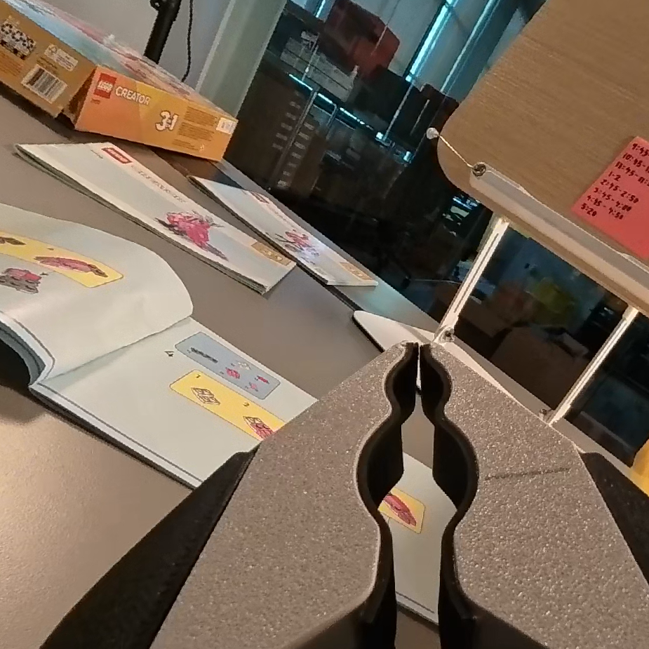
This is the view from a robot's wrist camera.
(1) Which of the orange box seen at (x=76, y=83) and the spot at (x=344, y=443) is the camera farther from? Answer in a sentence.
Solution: Of the orange box seen at (x=76, y=83) and the spot at (x=344, y=443), the more remote from the camera is the orange box seen at (x=76, y=83).
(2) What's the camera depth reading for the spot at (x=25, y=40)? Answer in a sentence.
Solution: The distance between the lens and the spot at (x=25, y=40) is 58.0 centimeters.
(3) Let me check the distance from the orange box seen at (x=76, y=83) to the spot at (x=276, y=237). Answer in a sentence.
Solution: The estimated distance from the spot at (x=276, y=237) to the orange box seen at (x=76, y=83) is 20.7 centimeters.
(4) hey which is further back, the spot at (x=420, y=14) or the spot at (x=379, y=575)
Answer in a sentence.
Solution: As for the spot at (x=420, y=14) and the spot at (x=379, y=575), the farther away is the spot at (x=420, y=14).
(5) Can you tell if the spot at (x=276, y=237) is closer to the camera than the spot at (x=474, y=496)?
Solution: No
